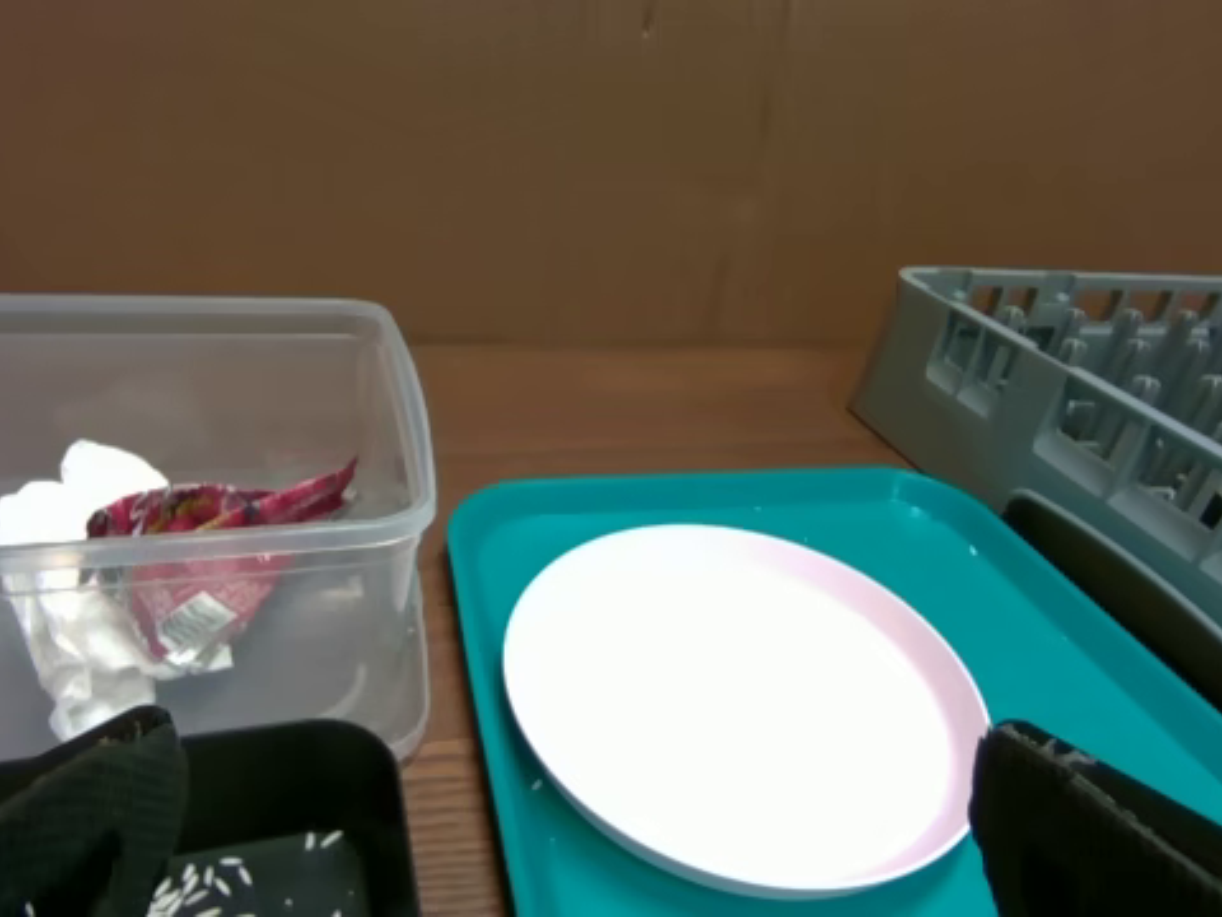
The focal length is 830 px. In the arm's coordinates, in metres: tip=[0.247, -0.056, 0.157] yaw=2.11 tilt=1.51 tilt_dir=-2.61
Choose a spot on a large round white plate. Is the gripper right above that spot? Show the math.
Large round white plate: at (752, 714)
Going straight down, the gripper lands: below the image
Gap right in the image ≈ 0.087 m
Gap up in the image ≈ 0.165 m
Image right, in the arm's axes = (cos(yaw), sin(yaw)) = (cos(2.11), sin(2.11)) = (-0.513, 0.858)
Image up, in the arm's axes = (-sin(yaw), cos(yaw)) = (-0.858, -0.513)
Move = gap right * image right + gap up * image up = 0.087 * (-0.513, 0.858) + 0.165 * (-0.858, -0.513) = (-0.186, -0.010) m
New position = tip + move = (0.247, -0.056) + (-0.186, -0.010) = (0.061, -0.066) m
Distance to move = sqrt((-0.186)^2 + (-0.010)^2) = 0.186 m
Lined up (within 0.02 m)? 0.186 >= 0.02, so no
